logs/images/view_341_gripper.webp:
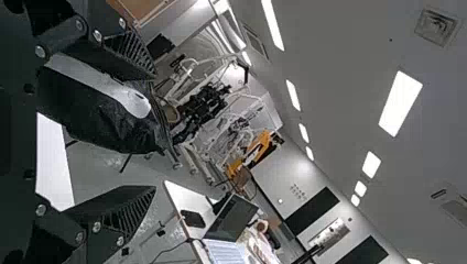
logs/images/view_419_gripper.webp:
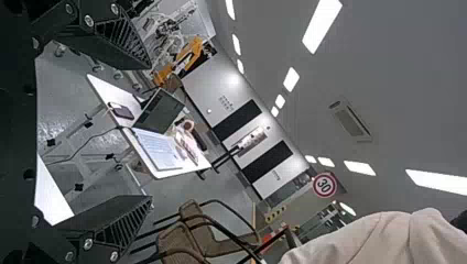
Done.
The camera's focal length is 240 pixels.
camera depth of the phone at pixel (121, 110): 114 cm
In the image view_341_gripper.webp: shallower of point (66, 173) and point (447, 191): point (66, 173)
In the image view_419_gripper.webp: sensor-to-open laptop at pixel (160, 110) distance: 123 cm
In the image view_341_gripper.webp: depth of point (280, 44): 452 cm
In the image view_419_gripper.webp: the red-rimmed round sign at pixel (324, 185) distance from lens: 458 cm
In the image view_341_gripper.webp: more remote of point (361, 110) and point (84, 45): point (361, 110)
